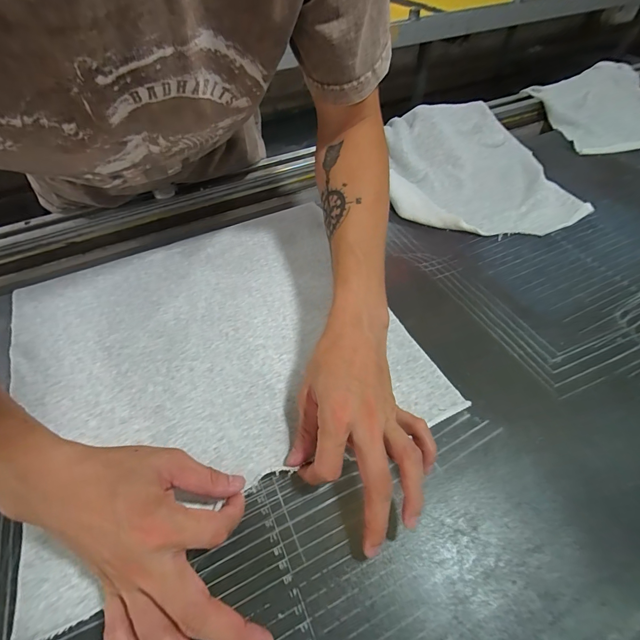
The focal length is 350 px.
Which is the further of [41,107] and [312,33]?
[312,33]

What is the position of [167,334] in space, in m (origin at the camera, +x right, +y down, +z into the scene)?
(-0.179, 0.016, 0.409)

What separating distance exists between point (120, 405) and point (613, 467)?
18.25 inches

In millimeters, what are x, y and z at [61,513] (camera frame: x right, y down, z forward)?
(-165, 123, 225)

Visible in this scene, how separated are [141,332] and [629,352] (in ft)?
1.757

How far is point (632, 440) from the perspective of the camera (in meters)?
0.329

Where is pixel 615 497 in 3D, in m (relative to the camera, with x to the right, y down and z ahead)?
(0.245, 0.146, 0.298)

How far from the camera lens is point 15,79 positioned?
8.28 inches

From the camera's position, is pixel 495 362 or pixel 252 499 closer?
pixel 252 499

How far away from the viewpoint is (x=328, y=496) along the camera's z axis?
29.7 cm

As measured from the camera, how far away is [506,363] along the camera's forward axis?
37.8 centimetres

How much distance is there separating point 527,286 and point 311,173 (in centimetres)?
39.2

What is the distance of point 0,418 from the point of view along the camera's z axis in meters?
0.245

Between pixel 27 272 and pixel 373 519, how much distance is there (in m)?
0.560

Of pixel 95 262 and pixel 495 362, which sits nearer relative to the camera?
pixel 495 362

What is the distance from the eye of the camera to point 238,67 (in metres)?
0.279

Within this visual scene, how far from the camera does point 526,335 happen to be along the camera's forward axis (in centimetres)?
39.1

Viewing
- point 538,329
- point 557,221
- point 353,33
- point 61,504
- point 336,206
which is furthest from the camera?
point 557,221

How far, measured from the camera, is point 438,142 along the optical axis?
0.655m

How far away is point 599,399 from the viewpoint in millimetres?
352

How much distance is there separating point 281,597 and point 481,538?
15.7 cm

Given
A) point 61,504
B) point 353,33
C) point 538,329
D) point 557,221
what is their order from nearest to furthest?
1. point 61,504
2. point 353,33
3. point 538,329
4. point 557,221

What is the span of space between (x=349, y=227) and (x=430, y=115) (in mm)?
491
